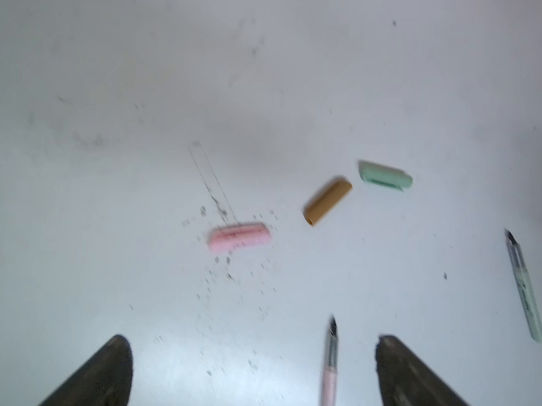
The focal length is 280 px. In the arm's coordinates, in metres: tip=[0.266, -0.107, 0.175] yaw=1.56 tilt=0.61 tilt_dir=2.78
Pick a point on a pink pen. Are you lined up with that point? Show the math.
Pink pen: pixel (329, 380)
Spot straight below the gripper: (209, 271)
Offset right in the picture ~ 0.118 m
Offset up in the picture ~ -0.102 m
Picture right, in the arm's axes = (cos(yaw), sin(yaw)) = (cos(1.56), sin(1.56)) = (0.011, 1.000)
Picture up, in the arm's axes = (-sin(yaw), cos(yaw)) = (-1.000, 0.011)
Move = offset right * picture right + offset up * picture up = 0.118 * (0.011, 1.000) + (-0.102) * (-1.000, 0.011) = (0.103, 0.117) m
Target = tip + move = (0.266, -0.107) + (0.103, 0.117) = (0.369, 0.010) m
Distance to move = sqrt(0.103**2 + 0.117**2) = 0.156 m
Lined up (within 0.02 m)? 0.156 >= 0.02, so no
